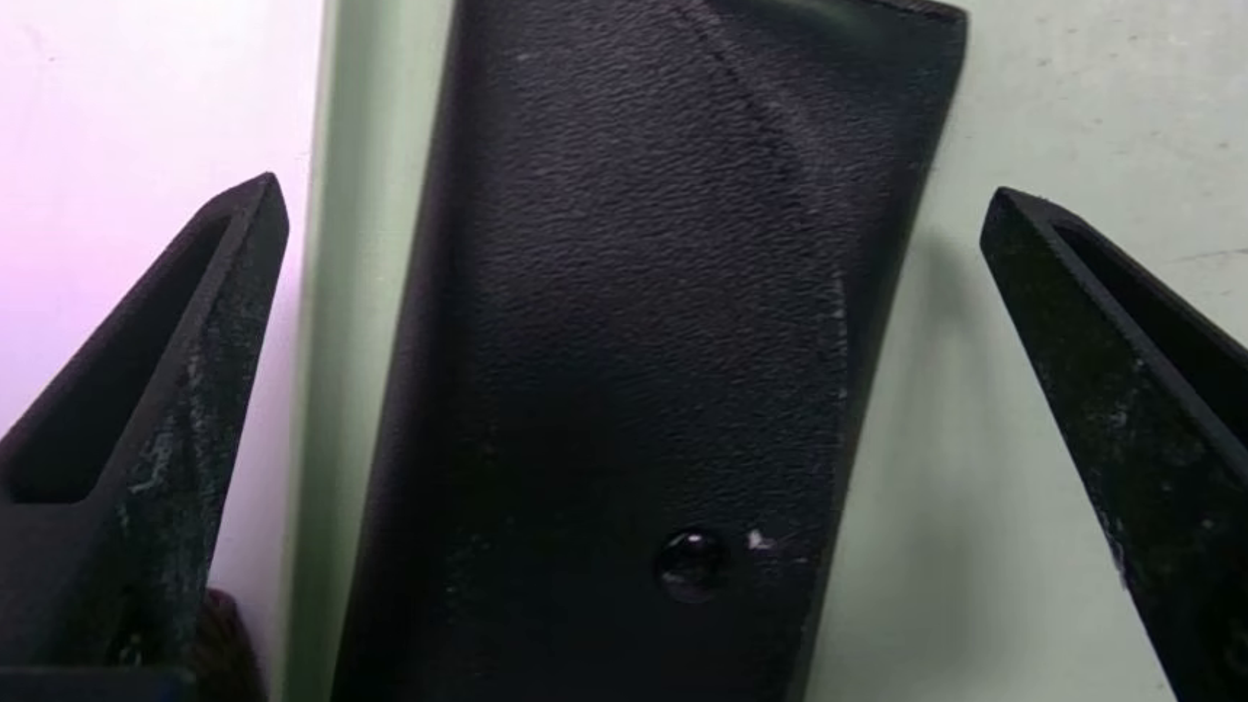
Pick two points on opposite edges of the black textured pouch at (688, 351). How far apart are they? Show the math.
Real span ≈ 6.3 cm
Opposite edges: (404, 302), (866, 382)
Span in pixels = √((866 − 404)² + (382 − 302)²) = 469 px
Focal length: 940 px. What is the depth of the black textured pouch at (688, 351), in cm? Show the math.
Depth = focal length × real span / span in pixels = 940 × 6.3 / 469 = 12.6 cm
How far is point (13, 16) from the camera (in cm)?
20.0
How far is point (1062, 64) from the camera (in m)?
0.137
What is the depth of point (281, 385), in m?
0.175
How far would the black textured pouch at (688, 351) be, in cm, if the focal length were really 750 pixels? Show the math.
Depth = focal length × real span / span in pixels = 750 × 6.3 / 469 = 10.1 cm
